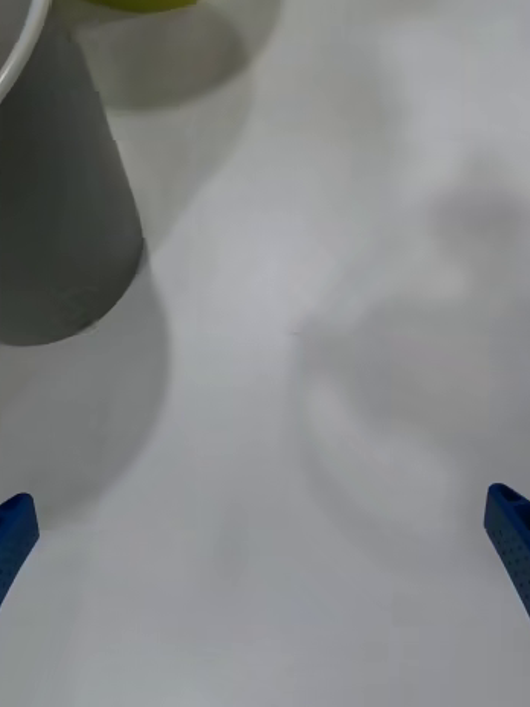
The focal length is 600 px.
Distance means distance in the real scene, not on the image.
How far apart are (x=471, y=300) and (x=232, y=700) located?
296 millimetres

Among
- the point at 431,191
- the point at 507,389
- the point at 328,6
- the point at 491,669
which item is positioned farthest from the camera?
the point at 328,6

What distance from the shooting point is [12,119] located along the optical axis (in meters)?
0.22

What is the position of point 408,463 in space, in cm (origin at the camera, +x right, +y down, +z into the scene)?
(9.2, 7.1, 38.5)

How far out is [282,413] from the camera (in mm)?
399

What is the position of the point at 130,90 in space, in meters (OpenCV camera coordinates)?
(-0.107, -0.209, 0.470)

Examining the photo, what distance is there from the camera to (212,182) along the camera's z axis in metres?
0.44

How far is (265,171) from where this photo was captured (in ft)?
1.46

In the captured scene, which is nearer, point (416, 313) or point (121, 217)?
point (121, 217)

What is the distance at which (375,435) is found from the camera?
39.1 cm

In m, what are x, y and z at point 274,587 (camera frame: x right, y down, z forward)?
(0.006, 0.145, 0.374)

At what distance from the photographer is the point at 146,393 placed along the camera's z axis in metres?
0.41

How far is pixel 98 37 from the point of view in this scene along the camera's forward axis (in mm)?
485

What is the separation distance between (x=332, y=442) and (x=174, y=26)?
0.36 meters

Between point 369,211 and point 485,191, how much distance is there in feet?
0.28

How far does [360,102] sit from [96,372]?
28.2 centimetres

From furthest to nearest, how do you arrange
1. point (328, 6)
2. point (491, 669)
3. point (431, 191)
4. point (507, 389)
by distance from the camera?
point (328, 6)
point (431, 191)
point (507, 389)
point (491, 669)

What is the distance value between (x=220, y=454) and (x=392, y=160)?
9.72 inches

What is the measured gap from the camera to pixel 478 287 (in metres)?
0.41

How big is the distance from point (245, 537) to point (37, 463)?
148 mm

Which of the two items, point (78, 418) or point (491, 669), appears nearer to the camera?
point (491, 669)

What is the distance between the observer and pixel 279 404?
1.314 feet

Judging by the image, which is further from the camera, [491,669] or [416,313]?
[416,313]
